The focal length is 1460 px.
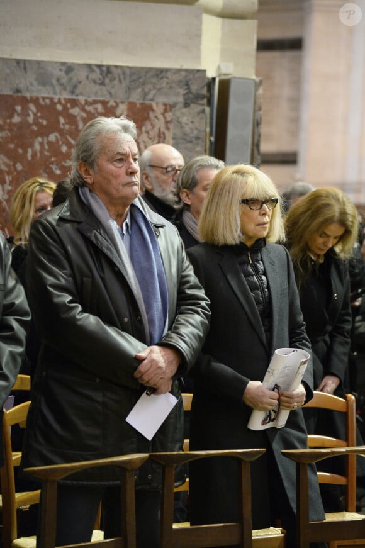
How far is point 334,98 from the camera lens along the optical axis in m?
18.3

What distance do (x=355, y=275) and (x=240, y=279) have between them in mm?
3262

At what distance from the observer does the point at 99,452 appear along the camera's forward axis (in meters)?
4.40

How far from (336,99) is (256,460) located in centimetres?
1363

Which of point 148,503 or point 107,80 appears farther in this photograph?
point 107,80

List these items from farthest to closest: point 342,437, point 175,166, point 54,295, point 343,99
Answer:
point 343,99
point 175,166
point 342,437
point 54,295

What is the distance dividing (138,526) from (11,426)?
198 centimetres

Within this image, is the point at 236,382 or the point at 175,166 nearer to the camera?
the point at 236,382

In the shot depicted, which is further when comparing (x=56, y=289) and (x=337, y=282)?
(x=337, y=282)

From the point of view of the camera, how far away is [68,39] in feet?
27.0

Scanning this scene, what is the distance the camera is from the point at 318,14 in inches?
704

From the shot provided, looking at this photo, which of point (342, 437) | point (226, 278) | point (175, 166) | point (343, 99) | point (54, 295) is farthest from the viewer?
point (343, 99)

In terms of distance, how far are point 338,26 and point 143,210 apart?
44.0 ft

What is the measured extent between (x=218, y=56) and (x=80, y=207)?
4560 mm

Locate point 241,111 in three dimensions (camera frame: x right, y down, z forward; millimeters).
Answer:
(361, -986, 8862)

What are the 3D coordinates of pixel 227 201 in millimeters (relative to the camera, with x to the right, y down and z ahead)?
(164, -265, 5306)

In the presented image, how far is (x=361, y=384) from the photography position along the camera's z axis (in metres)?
9.04

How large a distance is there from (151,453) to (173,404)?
712 mm

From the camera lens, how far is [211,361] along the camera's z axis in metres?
5.11

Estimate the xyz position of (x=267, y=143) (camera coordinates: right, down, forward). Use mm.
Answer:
(1132, -1742, 19525)

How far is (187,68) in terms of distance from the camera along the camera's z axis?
27.6 ft

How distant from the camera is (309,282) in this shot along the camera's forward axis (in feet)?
22.0

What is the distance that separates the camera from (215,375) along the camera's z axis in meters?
5.04
